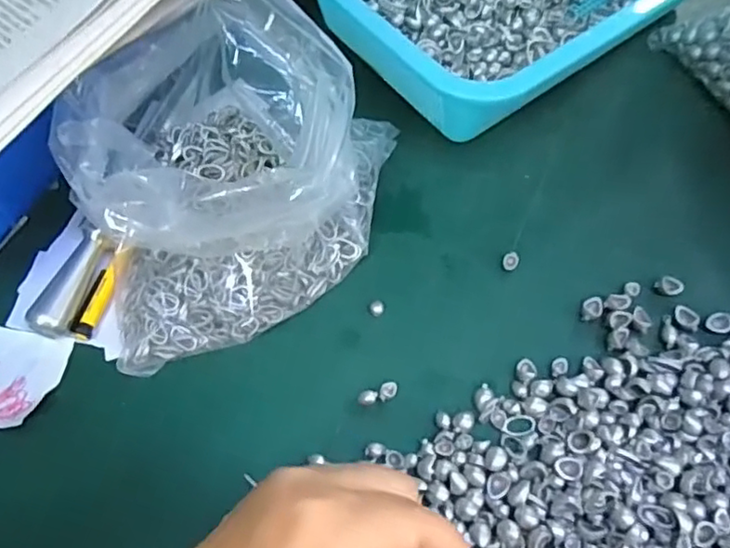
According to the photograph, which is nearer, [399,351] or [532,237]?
[399,351]

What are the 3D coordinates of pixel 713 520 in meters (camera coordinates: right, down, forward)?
(0.154, 0.110, 0.285)

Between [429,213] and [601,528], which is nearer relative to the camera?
[601,528]

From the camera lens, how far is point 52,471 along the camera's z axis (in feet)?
0.94

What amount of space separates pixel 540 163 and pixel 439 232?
0.08m

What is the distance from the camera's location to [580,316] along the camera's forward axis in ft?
1.11

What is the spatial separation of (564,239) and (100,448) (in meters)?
0.27

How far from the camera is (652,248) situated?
1.191ft

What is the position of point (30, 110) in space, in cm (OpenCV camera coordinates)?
(-14.6, -7.2, 26.4)

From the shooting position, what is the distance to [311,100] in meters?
0.32

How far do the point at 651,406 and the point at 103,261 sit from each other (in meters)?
0.29

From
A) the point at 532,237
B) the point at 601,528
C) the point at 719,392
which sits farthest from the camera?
the point at 532,237

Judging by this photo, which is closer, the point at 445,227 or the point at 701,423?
the point at 701,423

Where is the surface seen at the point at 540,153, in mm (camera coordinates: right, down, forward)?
(106, -73, 391)

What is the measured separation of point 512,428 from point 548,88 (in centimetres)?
22.1

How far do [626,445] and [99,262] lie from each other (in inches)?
11.28

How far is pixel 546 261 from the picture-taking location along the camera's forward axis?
0.36m

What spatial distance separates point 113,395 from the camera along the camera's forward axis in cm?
30.8

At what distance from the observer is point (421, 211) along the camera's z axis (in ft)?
1.21

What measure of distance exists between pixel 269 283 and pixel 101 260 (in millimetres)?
97

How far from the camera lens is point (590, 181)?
1.258 feet

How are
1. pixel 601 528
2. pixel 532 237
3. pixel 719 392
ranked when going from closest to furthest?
pixel 601 528, pixel 719 392, pixel 532 237

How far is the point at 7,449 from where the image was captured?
28.9 centimetres
